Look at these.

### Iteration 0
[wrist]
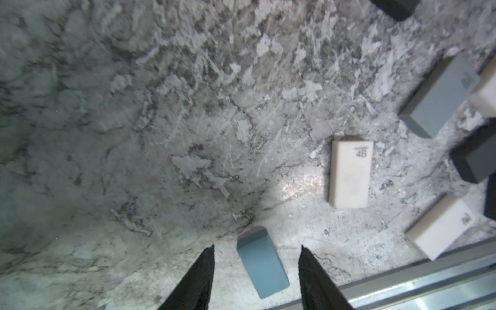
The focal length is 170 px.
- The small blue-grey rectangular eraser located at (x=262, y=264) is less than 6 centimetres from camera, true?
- No
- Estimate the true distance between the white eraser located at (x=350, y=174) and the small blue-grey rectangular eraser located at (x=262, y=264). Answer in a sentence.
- A straight line from the white eraser located at (x=350, y=174) to the small blue-grey rectangular eraser located at (x=262, y=264) would be 8.5 centimetres long.

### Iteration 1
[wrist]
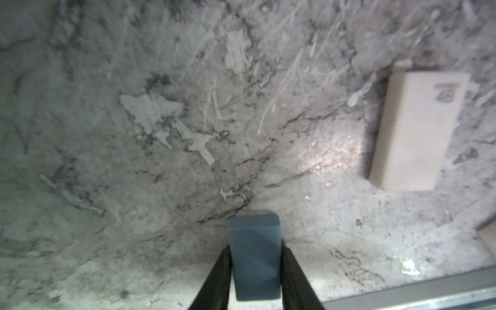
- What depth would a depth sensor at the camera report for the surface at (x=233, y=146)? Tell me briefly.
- The surface at (x=233, y=146) is at a depth of 7.8 centimetres.
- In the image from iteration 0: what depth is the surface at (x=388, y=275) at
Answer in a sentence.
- In camera coordinates, the surface at (x=388, y=275) has a depth of 14.3 centimetres.
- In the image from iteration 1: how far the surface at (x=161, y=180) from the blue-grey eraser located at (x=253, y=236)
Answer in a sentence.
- The vector from the surface at (x=161, y=180) to the blue-grey eraser located at (x=253, y=236) has a length of 5.0 centimetres.
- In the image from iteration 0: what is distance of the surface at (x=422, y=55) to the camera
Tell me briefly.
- The depth at the surface at (x=422, y=55) is 11.4 centimetres.
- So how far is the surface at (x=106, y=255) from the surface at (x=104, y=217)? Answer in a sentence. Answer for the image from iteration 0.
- The surface at (x=106, y=255) and the surface at (x=104, y=217) are 2.7 centimetres apart.
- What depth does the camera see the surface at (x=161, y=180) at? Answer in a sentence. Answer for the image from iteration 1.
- The distance from the camera to the surface at (x=161, y=180) is 8.2 centimetres.
